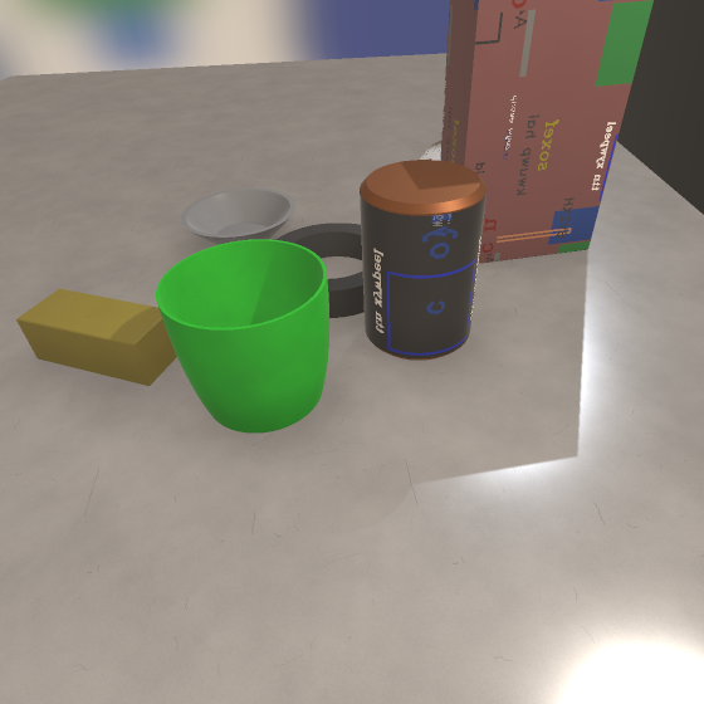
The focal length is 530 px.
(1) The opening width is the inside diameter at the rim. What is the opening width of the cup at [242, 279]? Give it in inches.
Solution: 3.4 inches
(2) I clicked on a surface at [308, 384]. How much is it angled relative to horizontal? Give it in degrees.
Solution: 82 deg
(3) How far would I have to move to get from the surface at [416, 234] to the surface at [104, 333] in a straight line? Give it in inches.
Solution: 8.0 inches
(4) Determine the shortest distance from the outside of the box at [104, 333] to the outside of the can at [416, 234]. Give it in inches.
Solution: 5.0 inches
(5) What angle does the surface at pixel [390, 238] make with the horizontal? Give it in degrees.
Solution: 90 deg
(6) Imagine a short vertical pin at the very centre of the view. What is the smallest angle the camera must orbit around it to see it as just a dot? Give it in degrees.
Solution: 51 deg
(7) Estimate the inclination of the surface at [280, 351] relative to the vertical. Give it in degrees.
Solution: 2 deg
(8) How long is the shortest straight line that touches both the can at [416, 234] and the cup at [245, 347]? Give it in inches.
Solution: 1.3 inches
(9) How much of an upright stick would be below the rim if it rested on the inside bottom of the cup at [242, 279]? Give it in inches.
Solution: 3.1 inches
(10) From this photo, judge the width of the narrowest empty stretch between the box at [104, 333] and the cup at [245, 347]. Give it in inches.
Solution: 1.2 inches
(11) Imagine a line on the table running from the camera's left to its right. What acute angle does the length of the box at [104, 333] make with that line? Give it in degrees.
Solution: 20 deg
